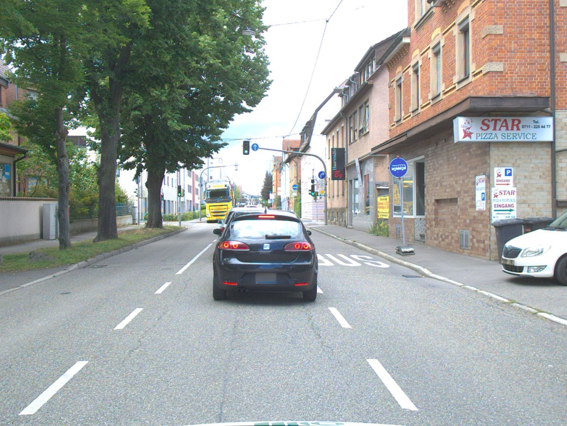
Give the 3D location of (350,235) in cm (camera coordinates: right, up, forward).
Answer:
(340, -109, 2929)

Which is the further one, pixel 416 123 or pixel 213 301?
pixel 416 123

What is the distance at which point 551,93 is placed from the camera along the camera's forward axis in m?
15.2

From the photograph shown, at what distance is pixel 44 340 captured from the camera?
23.1 ft

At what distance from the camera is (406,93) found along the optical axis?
23172 millimetres

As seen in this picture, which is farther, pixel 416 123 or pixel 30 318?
pixel 416 123

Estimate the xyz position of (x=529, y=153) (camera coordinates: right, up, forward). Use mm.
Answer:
(6464, 1476, 15187)

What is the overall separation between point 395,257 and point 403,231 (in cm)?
664

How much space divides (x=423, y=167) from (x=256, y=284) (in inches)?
585

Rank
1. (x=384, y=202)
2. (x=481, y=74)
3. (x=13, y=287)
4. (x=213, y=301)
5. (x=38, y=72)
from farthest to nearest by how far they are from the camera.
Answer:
(x=384, y=202), (x=38, y=72), (x=481, y=74), (x=13, y=287), (x=213, y=301)

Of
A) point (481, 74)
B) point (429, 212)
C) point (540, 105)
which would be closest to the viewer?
point (540, 105)

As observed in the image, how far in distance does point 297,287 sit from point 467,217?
956cm

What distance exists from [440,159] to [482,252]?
426 cm

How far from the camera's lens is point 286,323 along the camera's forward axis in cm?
764

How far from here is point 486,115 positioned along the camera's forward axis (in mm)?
15388

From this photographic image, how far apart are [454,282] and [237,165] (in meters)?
50.1

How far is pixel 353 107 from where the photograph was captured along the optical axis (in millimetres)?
34898

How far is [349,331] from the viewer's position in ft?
24.0

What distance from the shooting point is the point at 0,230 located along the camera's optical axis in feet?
71.2

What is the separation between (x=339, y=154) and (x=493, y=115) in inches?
900

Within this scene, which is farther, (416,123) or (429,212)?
(416,123)

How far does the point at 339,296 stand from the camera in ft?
33.1

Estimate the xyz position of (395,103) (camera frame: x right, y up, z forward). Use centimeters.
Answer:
(487, 451, 2494)
